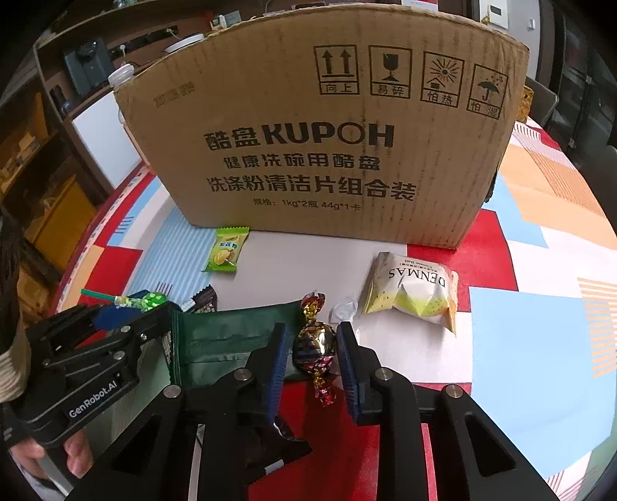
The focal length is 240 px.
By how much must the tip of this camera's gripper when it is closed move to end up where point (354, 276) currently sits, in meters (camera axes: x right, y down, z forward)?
(0.027, -0.029, 0.030)

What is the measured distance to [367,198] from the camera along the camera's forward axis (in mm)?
134

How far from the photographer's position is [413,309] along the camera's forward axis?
120 millimetres

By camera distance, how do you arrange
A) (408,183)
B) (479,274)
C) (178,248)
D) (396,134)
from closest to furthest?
(396,134)
(408,183)
(479,274)
(178,248)

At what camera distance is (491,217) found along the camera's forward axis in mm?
172

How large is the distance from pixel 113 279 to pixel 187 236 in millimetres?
109

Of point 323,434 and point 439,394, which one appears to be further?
point 323,434

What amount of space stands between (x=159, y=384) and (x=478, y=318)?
0.755ft

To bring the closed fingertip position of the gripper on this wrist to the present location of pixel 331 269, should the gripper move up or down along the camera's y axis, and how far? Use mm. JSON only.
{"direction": "up", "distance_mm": 34}

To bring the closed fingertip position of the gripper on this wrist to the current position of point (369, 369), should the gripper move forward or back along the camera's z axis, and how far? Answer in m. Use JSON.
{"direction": "back", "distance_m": 0.050}

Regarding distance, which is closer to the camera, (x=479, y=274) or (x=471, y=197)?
(x=471, y=197)

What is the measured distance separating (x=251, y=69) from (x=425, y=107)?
0.253 ft

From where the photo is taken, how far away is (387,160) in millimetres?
107

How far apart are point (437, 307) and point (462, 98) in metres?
0.106

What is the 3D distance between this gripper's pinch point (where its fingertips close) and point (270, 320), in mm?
27

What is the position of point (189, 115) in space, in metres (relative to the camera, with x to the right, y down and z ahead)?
(-0.068, -0.084, 0.099)

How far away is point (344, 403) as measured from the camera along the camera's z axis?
11.7 centimetres

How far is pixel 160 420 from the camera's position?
50 millimetres

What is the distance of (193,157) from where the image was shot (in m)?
0.128

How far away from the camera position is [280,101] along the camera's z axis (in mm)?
90

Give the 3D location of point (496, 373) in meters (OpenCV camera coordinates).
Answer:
(0.118, 0.069, 0.107)

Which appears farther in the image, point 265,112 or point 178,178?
point 178,178

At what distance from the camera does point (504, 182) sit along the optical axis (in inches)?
7.66

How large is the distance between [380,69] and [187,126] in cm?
10.7

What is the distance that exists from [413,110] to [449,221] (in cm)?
7.8

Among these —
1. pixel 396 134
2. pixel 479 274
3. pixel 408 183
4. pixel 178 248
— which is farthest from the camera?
pixel 178 248

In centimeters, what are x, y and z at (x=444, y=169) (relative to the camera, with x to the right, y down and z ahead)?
(6.8, -4.9, 10.1)
